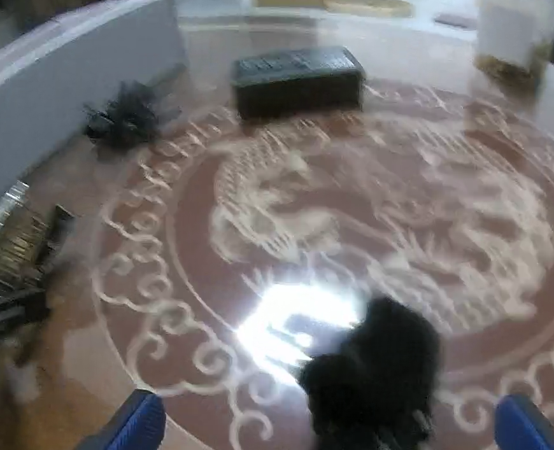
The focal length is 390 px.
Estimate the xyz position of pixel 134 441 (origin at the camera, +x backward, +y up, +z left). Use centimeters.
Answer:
(-8.5, -5.4, 3.9)

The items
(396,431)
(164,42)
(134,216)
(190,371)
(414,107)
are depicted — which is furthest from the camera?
(164,42)

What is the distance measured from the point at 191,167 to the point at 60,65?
0.206 m

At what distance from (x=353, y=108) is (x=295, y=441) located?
26.0 cm

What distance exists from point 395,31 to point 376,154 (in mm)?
318

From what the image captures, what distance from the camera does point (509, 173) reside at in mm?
232

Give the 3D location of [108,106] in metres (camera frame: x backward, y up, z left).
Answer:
(-0.313, 0.107, 0.149)

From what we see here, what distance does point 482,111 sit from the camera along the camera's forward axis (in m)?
0.296

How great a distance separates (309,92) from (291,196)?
0.371 ft

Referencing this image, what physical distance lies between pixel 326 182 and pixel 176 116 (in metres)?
0.181

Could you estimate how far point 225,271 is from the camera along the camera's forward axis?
0.204 meters

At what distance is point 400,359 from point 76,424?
150 millimetres

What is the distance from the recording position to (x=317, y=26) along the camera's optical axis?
0.513 m

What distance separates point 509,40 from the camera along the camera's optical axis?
0.316 meters

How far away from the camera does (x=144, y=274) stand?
21.2cm

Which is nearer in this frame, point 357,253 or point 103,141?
point 357,253

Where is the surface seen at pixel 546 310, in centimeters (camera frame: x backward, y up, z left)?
(-15.5, -3.8, -13.0)

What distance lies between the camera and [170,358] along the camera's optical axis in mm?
171

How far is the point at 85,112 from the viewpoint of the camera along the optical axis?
0.377 meters

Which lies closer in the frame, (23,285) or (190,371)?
(190,371)

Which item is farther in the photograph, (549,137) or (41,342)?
(549,137)

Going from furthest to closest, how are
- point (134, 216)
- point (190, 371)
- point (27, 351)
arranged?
point (134, 216) > point (27, 351) > point (190, 371)

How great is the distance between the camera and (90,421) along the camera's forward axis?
0.152 m
